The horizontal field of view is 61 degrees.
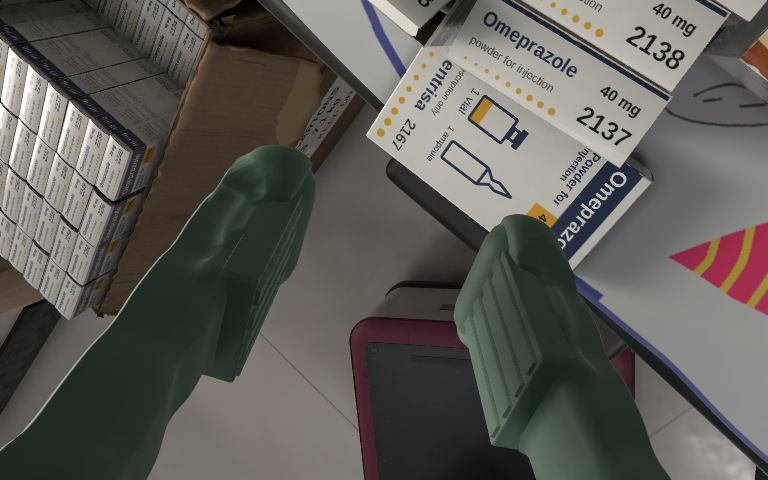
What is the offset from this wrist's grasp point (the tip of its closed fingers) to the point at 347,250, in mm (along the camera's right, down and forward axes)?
(-66, 18, 1039)

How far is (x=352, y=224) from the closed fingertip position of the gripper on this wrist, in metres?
1.023

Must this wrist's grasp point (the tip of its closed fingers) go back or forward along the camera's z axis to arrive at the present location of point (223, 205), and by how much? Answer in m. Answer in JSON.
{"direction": "back", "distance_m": 0.024}

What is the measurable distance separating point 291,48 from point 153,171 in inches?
7.33

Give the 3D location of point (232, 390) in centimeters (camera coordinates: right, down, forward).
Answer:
(-31.3, 31.1, 135.7)

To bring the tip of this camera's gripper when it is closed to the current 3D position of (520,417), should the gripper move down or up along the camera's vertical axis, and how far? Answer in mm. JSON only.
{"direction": "down", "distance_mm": 28}

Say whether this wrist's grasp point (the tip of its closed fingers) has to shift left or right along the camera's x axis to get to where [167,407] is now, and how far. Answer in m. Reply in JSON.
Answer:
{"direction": "left", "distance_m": 0.028}

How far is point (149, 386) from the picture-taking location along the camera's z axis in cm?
7.7

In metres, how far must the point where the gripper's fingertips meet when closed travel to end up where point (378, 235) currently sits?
1.009

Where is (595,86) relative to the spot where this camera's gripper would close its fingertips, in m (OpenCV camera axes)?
(0.061, -0.046, 0.058)

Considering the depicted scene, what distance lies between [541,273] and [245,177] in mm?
57

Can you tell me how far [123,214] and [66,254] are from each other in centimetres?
9.0

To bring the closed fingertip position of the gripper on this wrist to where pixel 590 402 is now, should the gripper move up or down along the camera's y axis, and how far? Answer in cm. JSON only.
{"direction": "down", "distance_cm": 2.3}

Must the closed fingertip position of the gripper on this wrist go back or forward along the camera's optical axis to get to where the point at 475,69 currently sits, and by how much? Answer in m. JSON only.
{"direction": "forward", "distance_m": 0.069}

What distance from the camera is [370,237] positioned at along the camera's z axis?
45.33 inches

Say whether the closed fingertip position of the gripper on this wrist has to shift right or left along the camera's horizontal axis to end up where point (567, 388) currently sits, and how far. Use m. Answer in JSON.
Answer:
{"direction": "right", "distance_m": 0.027}

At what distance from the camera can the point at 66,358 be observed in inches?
59.30

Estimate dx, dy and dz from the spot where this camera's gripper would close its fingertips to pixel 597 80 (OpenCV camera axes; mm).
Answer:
(62, -48, 57)

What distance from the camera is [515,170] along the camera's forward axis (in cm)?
30.4

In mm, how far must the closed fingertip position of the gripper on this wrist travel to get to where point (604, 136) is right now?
94
